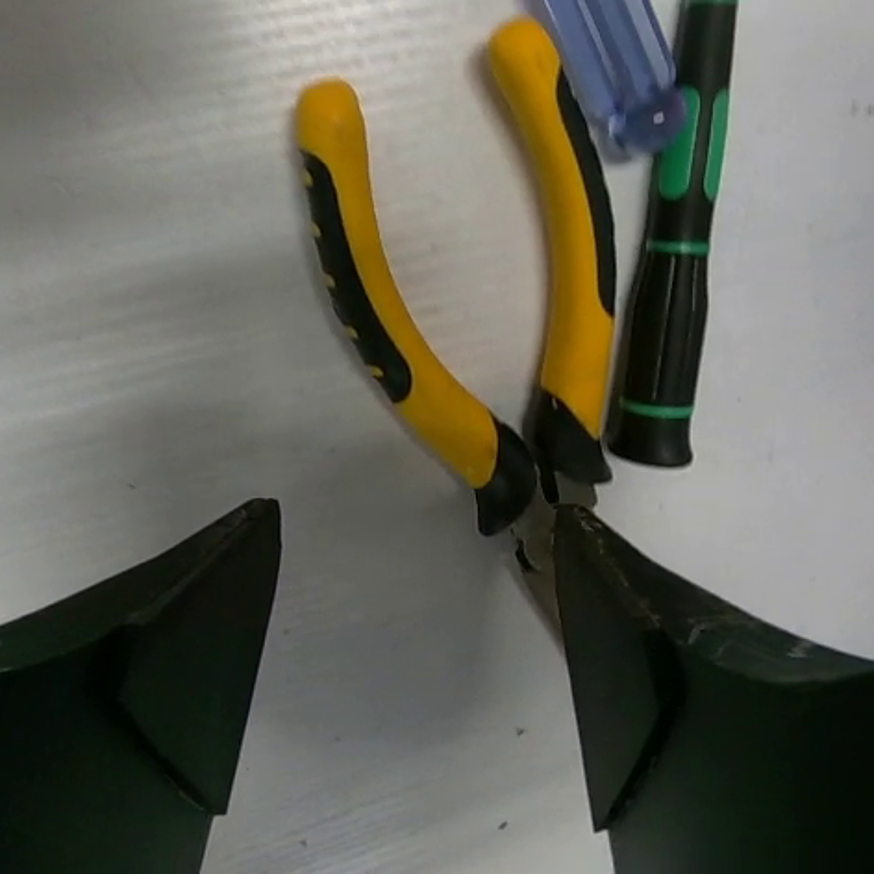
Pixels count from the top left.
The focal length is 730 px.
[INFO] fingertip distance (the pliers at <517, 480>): 2.5 cm.
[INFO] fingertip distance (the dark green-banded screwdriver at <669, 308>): 7.0 cm.
